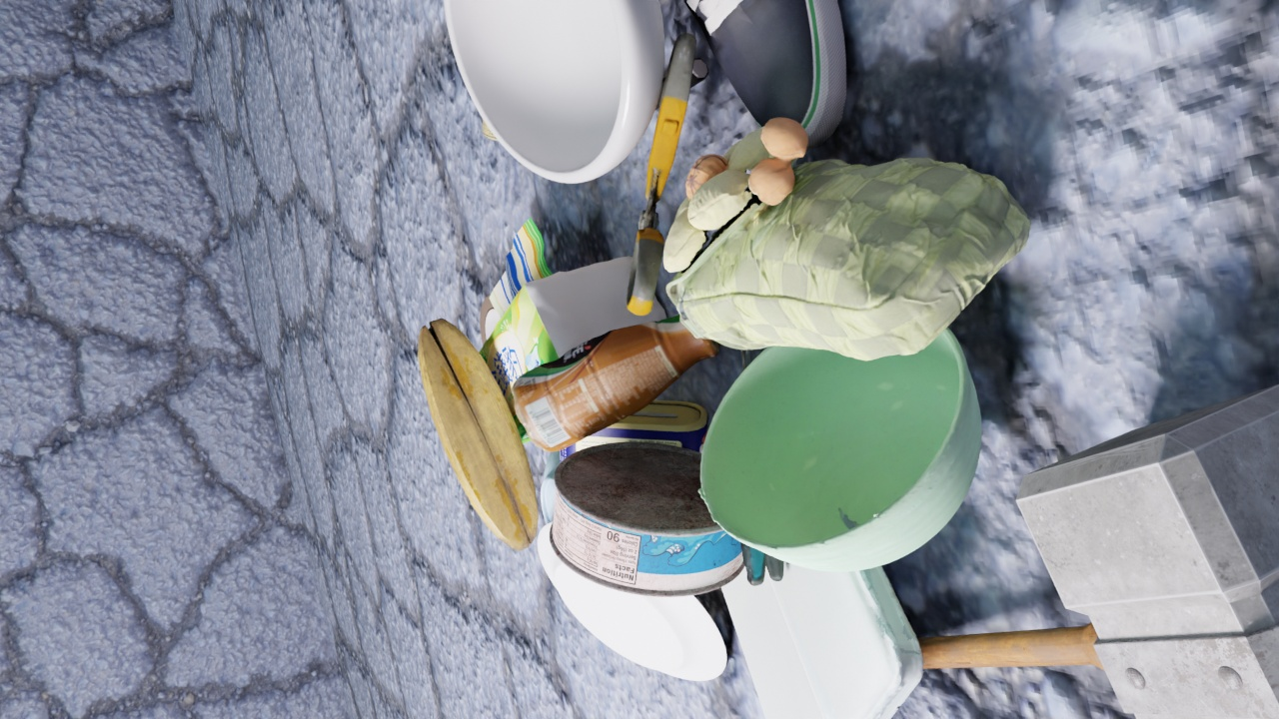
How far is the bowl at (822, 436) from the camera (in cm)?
47.8
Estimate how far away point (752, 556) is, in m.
0.545
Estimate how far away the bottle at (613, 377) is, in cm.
62.0
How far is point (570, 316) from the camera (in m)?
0.703
